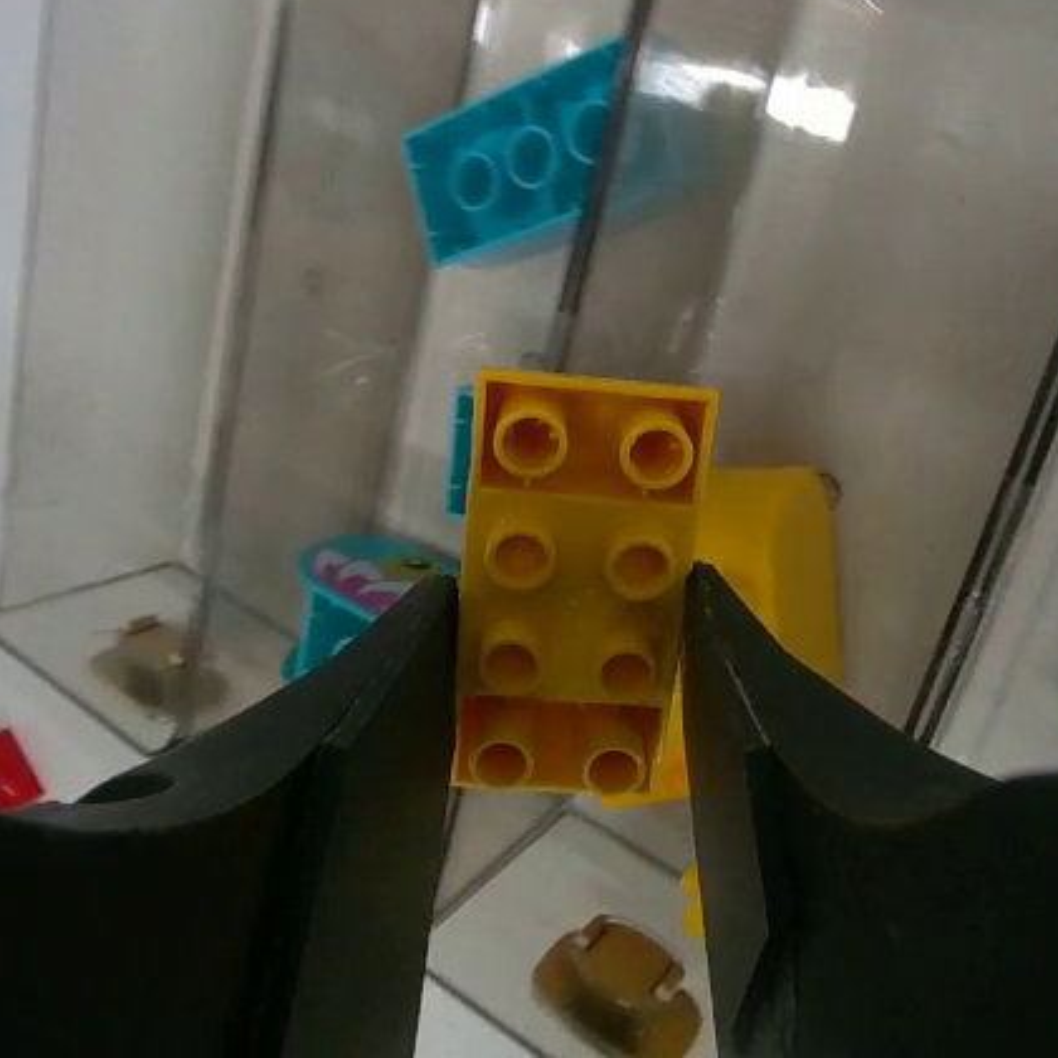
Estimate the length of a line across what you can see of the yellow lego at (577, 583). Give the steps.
Real size ≈ 5.9 cm
Edge pixels: (558, 789), (598, 377)
Size in the image = sqrt((598 - 558)^2 + (789 - 377)^2) = 414 px
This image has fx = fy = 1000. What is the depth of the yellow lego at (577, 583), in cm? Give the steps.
Depth = focal length * real size / size in the image = 1000 * 5.9 / 414 = 14.3 cm
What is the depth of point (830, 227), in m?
0.21
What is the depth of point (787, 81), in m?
0.21
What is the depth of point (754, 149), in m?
0.21
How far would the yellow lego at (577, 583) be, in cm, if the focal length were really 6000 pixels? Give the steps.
Depth = focal length * real size / size in the image = 6000 * 5.9 / 414 = 85.5 cm
